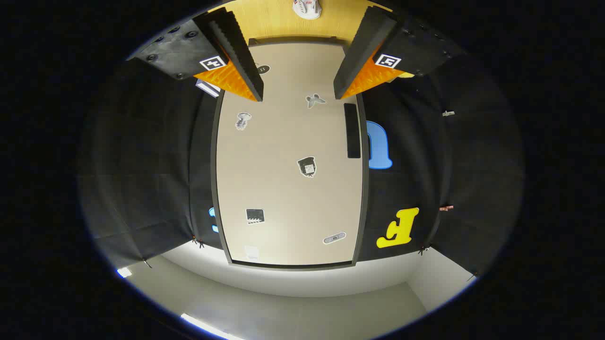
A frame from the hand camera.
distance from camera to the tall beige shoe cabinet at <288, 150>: 34.4 centimetres
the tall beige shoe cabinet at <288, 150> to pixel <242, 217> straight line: 21.7 centimetres
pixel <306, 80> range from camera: 34.9 centimetres
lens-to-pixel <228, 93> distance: 34.1 centimetres
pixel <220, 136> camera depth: 33.8 centimetres
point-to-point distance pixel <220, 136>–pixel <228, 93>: 13.9 centimetres
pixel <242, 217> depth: 33.8 centimetres
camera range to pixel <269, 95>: 34.5 centimetres
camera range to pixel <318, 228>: 34.5 centimetres
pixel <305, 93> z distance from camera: 34.7 centimetres
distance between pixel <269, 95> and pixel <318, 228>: 39.5 centimetres
